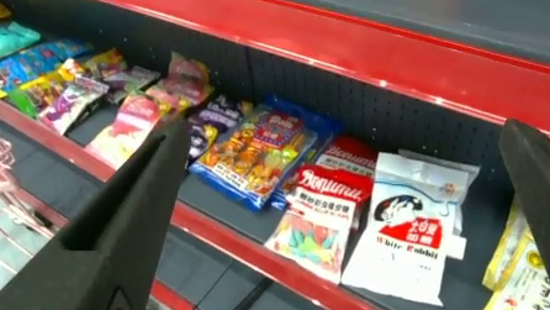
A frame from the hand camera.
Between the spot at (123, 42) and the spot at (327, 24), the more distant from the lens is the spot at (123, 42).
Of the spot at (27, 180) and the spot at (160, 116), the lower depth value goes to the spot at (160, 116).
The camera sees the spot at (46, 164) at a depth of 140.6 cm.
The camera's distance to the spot at (406, 59) comes out to 26.0 cm.
The depth of the spot at (255, 175) is 70.2 cm.
The real-world distance between the spot at (327, 24) and the spot at (27, 180) is approximately 137.4 cm.
The segment joining the spot at (123, 42) and the spot at (406, 59) has a length of 95.6 cm.
